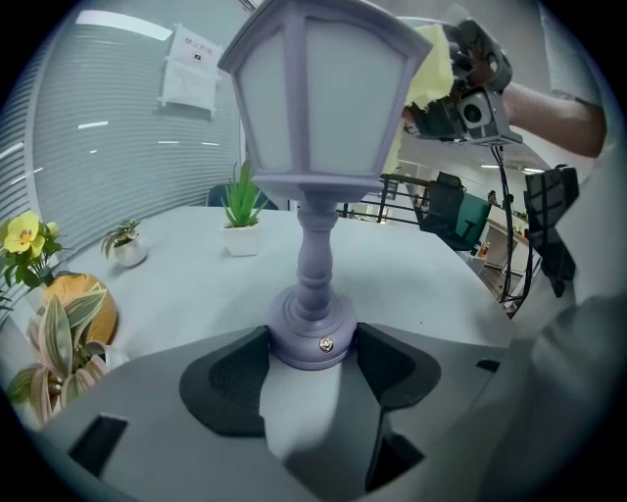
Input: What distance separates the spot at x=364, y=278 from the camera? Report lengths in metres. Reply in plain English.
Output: In camera coordinates, the spot at x=364, y=278 has a depth of 0.177 metres.
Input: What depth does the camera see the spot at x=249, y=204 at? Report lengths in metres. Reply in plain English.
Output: The spot at x=249, y=204 lies at roughly 0.181 metres from the camera.
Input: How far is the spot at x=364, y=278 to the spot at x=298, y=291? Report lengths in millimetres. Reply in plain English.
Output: The direct distance between the spot at x=364, y=278 and the spot at x=298, y=291 works out to 110 millimetres.
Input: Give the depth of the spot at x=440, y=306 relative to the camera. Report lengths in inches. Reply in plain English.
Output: The range from the camera to the spot at x=440, y=306 is 5.3 inches.
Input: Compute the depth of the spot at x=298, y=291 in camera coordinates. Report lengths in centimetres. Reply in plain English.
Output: The spot at x=298, y=291 appears at a camera distance of 9.6 centimetres.
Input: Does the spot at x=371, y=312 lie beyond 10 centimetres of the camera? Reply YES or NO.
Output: YES
